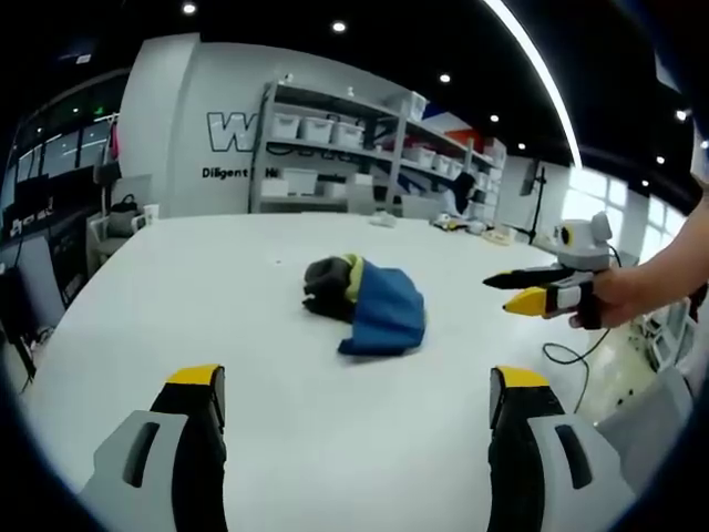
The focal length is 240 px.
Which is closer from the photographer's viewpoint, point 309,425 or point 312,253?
point 309,425

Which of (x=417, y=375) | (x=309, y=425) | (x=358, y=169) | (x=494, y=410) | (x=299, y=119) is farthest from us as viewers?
(x=358, y=169)

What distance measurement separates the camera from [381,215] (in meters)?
1.133

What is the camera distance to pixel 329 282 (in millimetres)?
335

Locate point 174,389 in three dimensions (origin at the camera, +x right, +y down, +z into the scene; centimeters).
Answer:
(-8.1, 5.4, 6.8)

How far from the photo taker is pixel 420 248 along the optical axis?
80.4 cm

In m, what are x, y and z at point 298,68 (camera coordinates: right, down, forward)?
(-0.731, -2.378, 2.023)

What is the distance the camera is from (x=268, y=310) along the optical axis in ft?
1.100

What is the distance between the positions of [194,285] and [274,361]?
9.56 inches

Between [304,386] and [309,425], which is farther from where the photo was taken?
[304,386]

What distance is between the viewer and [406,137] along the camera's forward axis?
3209 millimetres

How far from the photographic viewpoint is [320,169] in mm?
2725

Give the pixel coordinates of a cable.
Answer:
[566, 351]

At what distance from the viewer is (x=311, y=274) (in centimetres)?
36.5

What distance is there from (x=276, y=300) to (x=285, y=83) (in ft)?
6.989

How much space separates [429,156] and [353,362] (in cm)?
318.9

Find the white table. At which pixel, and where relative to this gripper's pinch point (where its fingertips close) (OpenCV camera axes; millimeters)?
[198,289], offset (-280, -7, 219)

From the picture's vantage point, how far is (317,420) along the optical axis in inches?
7.14

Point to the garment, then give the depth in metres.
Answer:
(370, 307), 0.310 metres

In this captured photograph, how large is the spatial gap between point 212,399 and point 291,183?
2422 millimetres
